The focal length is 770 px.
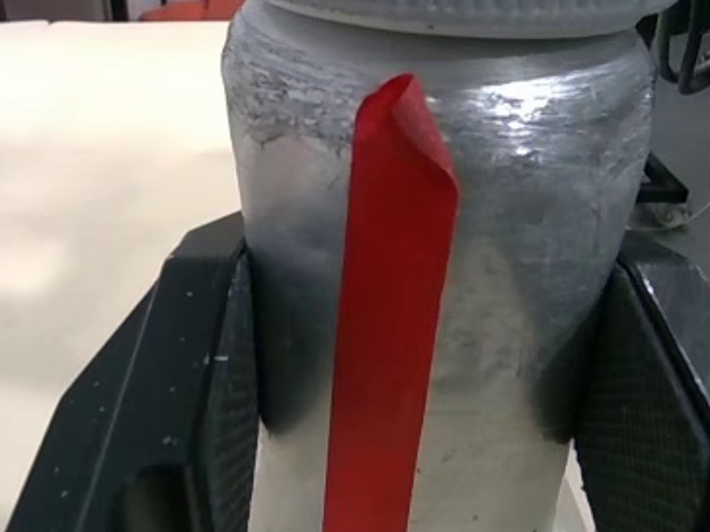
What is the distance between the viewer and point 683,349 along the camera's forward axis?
0.068m

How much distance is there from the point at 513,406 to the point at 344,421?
0.69 inches

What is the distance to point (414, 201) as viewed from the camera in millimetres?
65

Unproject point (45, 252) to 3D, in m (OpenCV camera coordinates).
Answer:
(-0.161, -0.008, 0.397)

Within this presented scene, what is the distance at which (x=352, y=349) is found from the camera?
74mm

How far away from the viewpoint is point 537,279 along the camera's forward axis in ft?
0.236

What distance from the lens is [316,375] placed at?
0.264 feet

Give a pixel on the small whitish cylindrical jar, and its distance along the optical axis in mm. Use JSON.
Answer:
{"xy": [424, 363], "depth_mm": 74}

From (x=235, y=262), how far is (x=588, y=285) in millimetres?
36

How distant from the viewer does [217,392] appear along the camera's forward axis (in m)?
0.067

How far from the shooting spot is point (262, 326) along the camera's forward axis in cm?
8.4

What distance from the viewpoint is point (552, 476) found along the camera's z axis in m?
0.093

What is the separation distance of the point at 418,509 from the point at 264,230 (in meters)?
0.034

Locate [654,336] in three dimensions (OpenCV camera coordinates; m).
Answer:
(0.027, 0.006, 0.071)

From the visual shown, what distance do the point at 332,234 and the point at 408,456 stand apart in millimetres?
25
